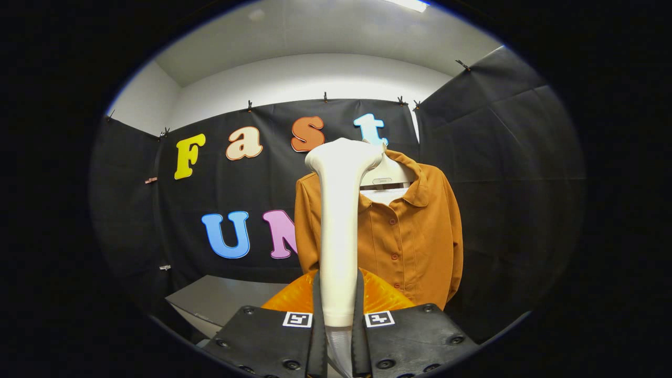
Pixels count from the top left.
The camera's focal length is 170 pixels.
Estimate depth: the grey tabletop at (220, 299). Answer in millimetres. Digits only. 366
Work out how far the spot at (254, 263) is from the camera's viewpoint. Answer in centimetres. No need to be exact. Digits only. 85
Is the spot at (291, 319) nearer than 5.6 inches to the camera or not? Yes
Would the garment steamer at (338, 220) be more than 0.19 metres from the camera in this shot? No
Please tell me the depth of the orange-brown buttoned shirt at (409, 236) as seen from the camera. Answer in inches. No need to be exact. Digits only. 15
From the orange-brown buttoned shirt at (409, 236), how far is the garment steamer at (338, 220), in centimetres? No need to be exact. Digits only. 33
